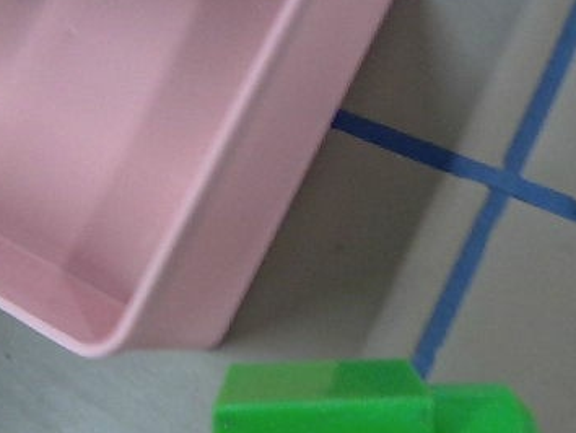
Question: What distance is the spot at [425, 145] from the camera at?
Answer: Roughly 0.35 meters from the viewpoint.

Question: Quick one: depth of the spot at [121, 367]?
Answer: About 0.36 meters from the camera.

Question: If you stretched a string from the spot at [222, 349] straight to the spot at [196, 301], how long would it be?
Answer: Around 0.06 meters, point to point.

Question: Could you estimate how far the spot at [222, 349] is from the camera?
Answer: I'd estimate 0.35 meters.

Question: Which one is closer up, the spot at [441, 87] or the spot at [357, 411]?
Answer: The spot at [357, 411] is nearer the lens.

